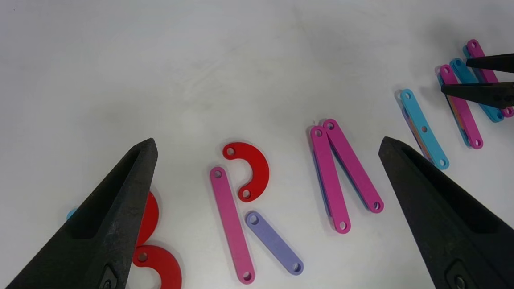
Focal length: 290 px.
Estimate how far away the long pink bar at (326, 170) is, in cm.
33.7
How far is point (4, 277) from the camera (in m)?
0.259
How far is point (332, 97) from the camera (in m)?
0.372
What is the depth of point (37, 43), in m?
0.302
